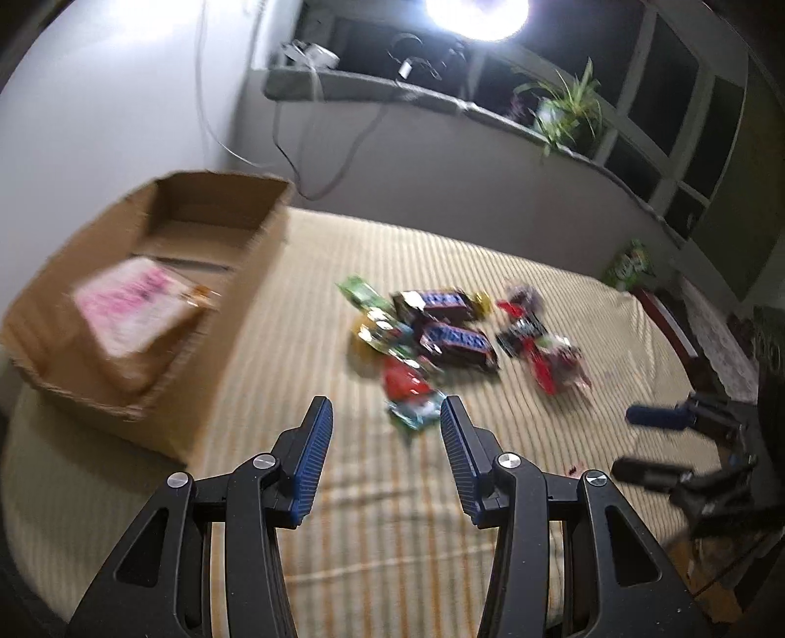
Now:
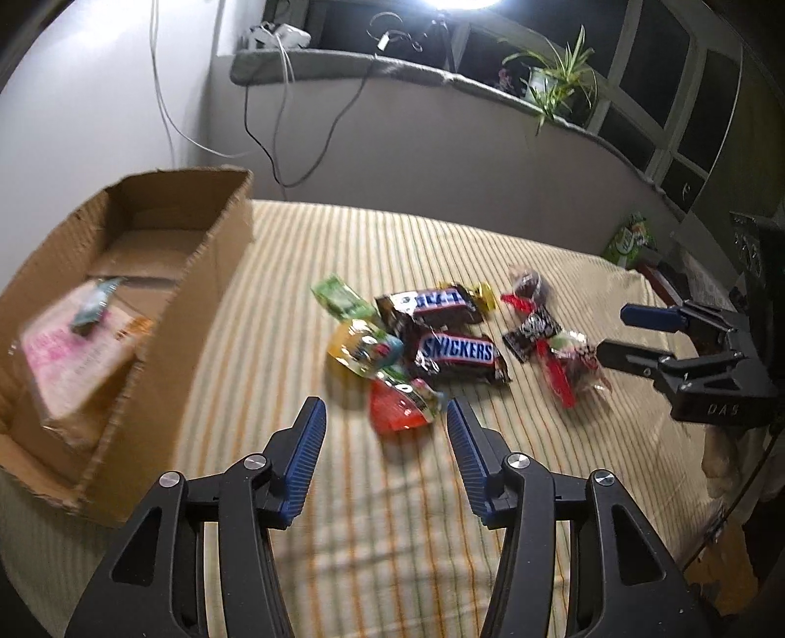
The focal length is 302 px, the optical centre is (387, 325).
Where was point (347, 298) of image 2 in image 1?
[367, 293]
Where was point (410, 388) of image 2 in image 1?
[416, 364]
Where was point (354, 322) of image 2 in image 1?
[372, 311]
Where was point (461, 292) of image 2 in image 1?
[462, 297]
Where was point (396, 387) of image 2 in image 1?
[405, 362]
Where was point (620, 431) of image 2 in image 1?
[599, 422]
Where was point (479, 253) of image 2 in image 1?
[481, 267]
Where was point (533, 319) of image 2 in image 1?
[522, 323]
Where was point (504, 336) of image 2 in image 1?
[497, 335]
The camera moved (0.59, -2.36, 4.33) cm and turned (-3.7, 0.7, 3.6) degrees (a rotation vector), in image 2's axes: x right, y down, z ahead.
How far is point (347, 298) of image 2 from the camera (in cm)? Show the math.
Same point in image 1: (367, 293)
Lens distortion: small
Corrected for the turn = (367, 293) rotated by (3.7, -0.7, -3.6) degrees = (360, 275)
Parallax in y = 275 − 298 = -23 px
Pixels from centre = 275 − 325 = -50 px
Depth = (focal length × move down − pixels from centre × move ahead) ÷ parallax = (302 × (-2.36) − (-50) × 4.33) ÷ (-23) = (-712.72 − (-216.5)) ÷ (-23) = -496.22 ÷ (-23) = 21.6 cm
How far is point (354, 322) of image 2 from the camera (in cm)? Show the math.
Same point in image 1: (372, 311)
Lens distortion: small
Corrected for the turn = (372, 311) rotated by (3.7, -0.7, -3.6) degrees = (367, 292)
Parallax in y = 292 − 322 = -30 px
Pixels from centre = 292 − 325 = -33 px
Depth = (focal length × move down − pixels from centre × move ahead) ÷ parallax = (302 × (-2.36) − (-33) × 4.33) ÷ (-30) = (-712.72 − (-142.89)) ÷ (-30) = -569.83 ÷ (-30) = 19.0 cm
